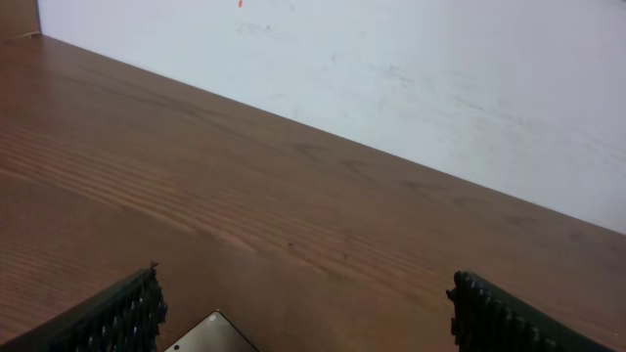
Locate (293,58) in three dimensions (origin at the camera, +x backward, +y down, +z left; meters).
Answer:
(-0.563, -0.210, 0.039)

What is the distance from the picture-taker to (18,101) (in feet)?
1.29

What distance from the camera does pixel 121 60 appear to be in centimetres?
59.0

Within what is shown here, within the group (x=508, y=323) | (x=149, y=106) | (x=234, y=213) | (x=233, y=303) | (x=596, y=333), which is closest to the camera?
(x=508, y=323)

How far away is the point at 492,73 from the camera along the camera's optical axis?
545 millimetres

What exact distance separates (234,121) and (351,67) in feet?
0.74

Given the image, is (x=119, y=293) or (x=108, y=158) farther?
(x=108, y=158)

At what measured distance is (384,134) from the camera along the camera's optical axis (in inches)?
24.33

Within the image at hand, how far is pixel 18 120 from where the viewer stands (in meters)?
0.36

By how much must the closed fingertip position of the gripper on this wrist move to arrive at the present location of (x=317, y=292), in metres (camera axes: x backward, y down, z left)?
(-0.204, 0.076, -0.002)

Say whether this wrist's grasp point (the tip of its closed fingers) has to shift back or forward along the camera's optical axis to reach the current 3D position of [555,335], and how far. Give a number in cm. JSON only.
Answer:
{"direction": "back", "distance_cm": 3.6}

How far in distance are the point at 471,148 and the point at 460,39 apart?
206mm

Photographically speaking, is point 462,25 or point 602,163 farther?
point 602,163

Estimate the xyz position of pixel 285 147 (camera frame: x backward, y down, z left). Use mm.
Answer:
(-516, -48, 50)

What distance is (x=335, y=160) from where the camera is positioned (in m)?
0.53

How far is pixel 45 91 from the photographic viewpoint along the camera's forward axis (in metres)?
0.43

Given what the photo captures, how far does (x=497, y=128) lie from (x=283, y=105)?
0.41 metres

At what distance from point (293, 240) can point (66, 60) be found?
50.4 centimetres

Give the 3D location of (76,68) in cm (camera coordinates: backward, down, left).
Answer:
(-51.2, -17.5, 39.0)

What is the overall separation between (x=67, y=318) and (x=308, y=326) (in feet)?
0.75

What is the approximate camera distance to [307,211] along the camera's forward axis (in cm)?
39.6

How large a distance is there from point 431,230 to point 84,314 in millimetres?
443

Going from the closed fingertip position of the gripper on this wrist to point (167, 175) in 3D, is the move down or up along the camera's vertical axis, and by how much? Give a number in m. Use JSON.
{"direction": "up", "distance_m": 0.035}

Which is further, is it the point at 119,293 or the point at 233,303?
the point at 233,303

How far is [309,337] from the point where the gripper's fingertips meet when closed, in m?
0.19

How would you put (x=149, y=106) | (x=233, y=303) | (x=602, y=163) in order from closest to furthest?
1. (x=233, y=303)
2. (x=149, y=106)
3. (x=602, y=163)

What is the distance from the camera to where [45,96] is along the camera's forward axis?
419mm
